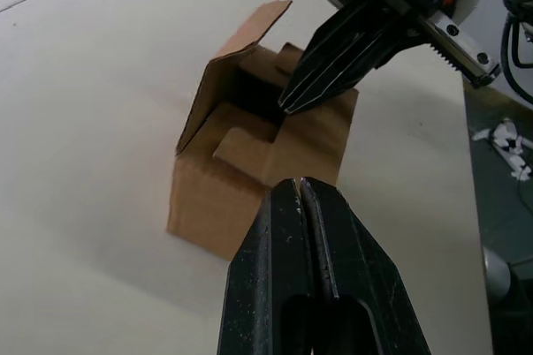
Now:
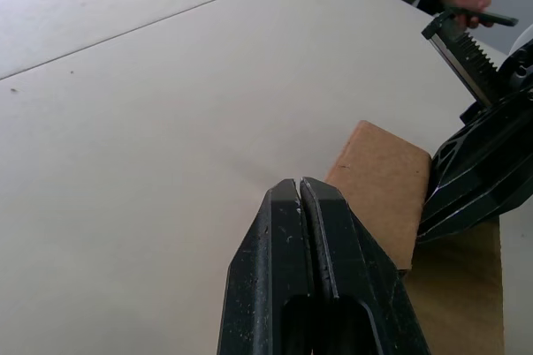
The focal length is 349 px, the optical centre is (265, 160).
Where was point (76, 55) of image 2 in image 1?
[17, 7]
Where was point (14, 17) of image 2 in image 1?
out of view
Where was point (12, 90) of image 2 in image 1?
out of view
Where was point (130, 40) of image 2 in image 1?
out of view
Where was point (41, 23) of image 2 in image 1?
out of view
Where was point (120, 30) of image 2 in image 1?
out of view
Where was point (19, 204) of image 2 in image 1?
out of view
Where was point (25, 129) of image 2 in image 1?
out of view
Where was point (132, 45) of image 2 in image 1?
out of view
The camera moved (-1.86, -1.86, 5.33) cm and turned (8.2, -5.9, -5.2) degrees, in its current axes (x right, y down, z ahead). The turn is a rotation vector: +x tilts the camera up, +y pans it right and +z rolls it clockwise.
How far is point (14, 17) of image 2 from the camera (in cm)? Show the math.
In image 1: out of view, so can't triangulate
Depth ≈ 24.8 cm
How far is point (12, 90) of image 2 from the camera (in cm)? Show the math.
In image 1: out of view, so can't triangulate
Depth ≈ 20.0 cm
